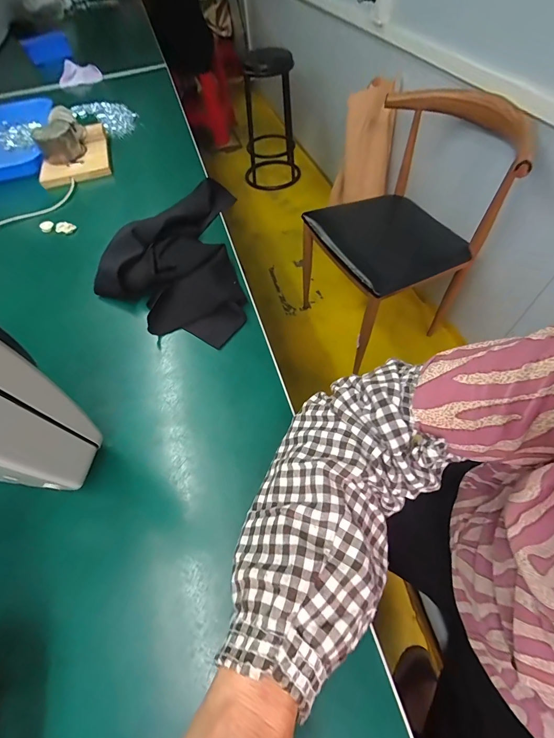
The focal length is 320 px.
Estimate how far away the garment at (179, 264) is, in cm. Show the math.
Endpoints: (208, 177), (208, 345)
True size ≈ 24.6 cm
Size in pixels = 345 - 177 = 168 px
Distance from the camera = focal length · true size / size in pixels = 320 · 24.6 / 168 = 46.9 cm
